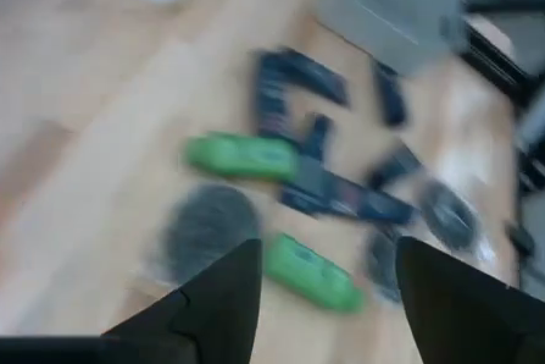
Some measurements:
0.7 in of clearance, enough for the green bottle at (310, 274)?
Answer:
no
